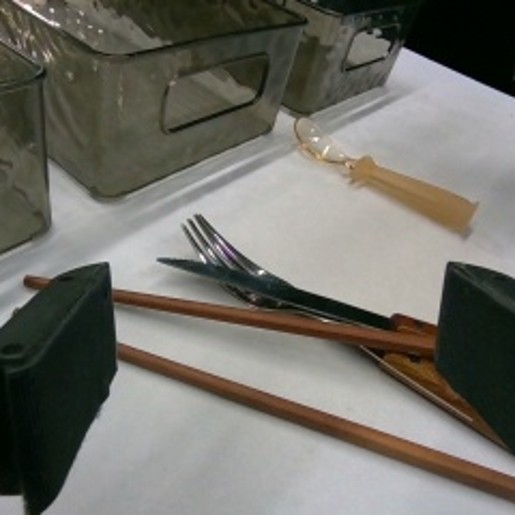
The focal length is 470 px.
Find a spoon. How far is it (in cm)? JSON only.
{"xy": [443, 207], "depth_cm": 28.6}
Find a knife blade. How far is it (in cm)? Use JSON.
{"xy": [325, 305], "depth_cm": 20.8}
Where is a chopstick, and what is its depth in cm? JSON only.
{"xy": [383, 340], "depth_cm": 19.0}
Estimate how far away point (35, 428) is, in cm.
6.2
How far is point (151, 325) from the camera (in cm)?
19.1
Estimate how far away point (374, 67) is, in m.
0.398
